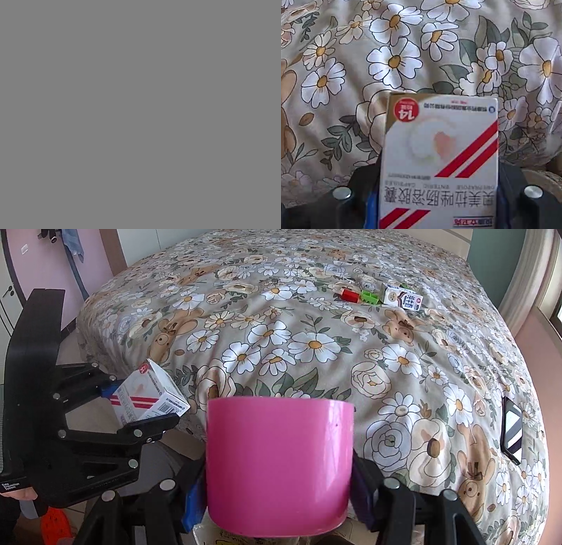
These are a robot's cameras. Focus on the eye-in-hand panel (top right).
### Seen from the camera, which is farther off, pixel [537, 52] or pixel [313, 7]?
pixel [313, 7]

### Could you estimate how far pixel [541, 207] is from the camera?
2.7 inches

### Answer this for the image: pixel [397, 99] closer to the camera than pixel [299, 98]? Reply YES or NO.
YES

